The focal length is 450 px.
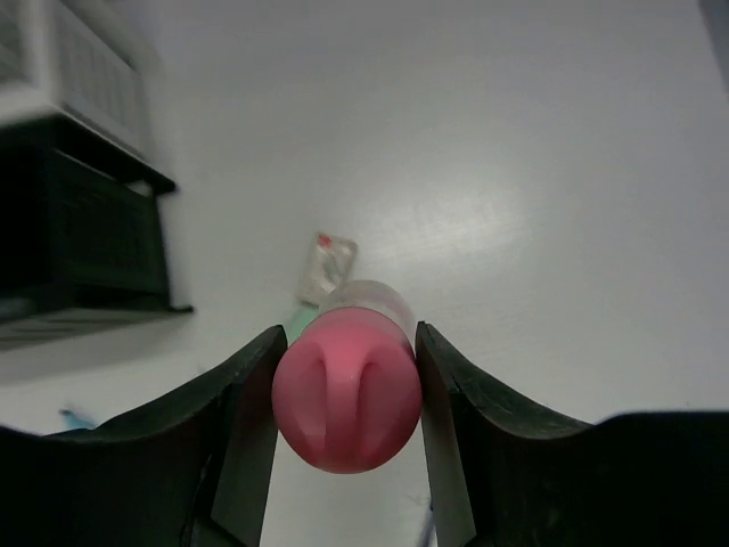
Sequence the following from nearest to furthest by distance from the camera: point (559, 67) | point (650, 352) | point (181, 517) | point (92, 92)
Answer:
point (181, 517) < point (92, 92) < point (650, 352) < point (559, 67)

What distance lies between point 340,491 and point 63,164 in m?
0.273

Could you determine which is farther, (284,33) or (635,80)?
(284,33)

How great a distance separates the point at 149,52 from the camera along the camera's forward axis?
369 millimetres

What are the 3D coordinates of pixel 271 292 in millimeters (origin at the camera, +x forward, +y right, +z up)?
(344, -72, -12)

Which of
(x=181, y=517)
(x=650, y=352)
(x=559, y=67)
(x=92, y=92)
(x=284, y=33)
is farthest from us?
(x=284, y=33)

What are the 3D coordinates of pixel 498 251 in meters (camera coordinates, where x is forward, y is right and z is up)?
(0.329, 0.096, 0.019)

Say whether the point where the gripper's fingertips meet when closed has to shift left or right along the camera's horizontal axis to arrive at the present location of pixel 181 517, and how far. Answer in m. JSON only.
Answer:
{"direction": "left", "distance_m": 0.022}

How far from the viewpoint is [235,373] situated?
0.101 metres

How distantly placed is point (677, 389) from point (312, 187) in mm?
298

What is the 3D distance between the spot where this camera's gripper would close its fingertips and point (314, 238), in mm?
193

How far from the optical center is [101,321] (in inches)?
12.11

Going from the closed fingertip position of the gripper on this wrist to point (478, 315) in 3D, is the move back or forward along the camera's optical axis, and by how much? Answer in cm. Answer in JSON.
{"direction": "forward", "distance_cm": 17.7}

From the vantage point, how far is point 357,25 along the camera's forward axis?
0.355m

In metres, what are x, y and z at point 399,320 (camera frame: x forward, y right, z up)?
(0.145, 0.010, -0.014)

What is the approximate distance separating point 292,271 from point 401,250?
0.084 m

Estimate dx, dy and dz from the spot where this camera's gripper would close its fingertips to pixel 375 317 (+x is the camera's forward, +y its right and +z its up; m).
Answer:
(-0.017, 0.008, 0.007)

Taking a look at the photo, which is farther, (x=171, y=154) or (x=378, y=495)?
(x=171, y=154)

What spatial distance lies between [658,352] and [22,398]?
1.591 feet

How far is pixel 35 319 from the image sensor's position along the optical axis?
23.0 cm

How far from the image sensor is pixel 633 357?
0.313 meters

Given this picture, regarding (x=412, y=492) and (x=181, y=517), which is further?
(x=412, y=492)

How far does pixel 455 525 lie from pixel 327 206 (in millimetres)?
285

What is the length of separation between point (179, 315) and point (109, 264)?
0.091 metres

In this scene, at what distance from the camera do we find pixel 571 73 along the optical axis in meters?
0.335

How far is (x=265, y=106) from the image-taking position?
357mm

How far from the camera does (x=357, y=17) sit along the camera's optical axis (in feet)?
1.167
